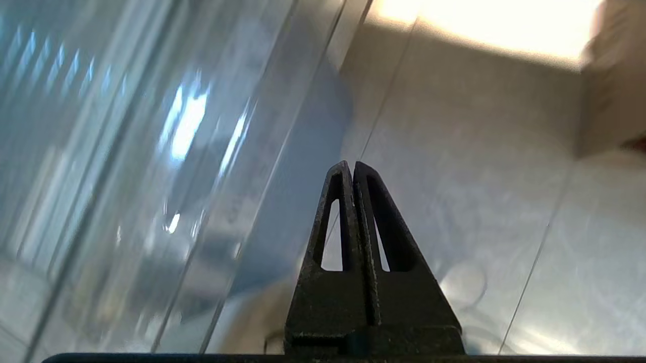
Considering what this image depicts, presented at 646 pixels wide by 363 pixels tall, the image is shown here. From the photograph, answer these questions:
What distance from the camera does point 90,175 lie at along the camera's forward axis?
0.382 metres

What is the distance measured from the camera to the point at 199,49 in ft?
1.263

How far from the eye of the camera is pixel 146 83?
15.24 inches

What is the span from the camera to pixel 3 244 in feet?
1.213

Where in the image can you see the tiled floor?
(479, 167)

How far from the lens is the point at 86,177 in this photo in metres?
0.381
